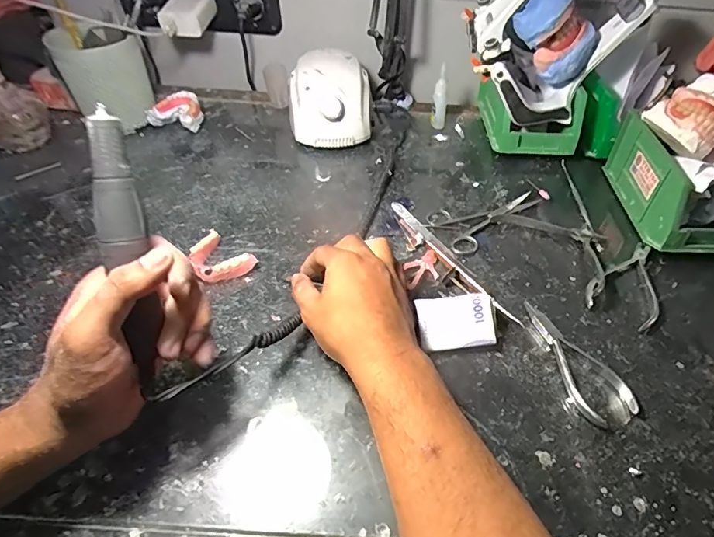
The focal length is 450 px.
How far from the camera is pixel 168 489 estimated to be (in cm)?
32.0

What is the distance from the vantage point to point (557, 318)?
1.344ft

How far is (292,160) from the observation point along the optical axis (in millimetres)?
593

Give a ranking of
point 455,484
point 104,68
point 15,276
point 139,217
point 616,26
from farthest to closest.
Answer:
point 104,68 → point 616,26 → point 15,276 → point 139,217 → point 455,484

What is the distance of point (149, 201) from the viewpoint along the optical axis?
1.742ft

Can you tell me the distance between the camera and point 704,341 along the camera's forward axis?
1.270ft

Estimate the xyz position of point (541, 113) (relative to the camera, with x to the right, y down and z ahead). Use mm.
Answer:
(225, -188, 532)

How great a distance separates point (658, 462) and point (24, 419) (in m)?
0.418

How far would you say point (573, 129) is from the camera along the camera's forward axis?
1.795 feet

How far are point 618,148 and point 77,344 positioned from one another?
0.579 metres

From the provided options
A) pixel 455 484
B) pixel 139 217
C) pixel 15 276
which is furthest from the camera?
pixel 15 276

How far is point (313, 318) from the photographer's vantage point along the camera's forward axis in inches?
13.94

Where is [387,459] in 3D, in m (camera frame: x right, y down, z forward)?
(0.020, 0.118, 0.279)

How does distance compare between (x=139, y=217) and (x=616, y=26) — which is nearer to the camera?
(x=139, y=217)

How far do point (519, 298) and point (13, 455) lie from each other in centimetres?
38.7

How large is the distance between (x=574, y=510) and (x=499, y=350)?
13.1 centimetres

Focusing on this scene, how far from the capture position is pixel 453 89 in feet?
2.404

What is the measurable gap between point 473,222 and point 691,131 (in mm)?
237

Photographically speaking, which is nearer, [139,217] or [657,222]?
[139,217]

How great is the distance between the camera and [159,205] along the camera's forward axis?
52.8 cm

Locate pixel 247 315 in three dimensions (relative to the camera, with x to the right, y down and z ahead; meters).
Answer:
(-0.097, 0.042, 0.421)

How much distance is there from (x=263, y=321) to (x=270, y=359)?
0.141 ft

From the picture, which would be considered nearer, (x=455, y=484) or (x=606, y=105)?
(x=455, y=484)
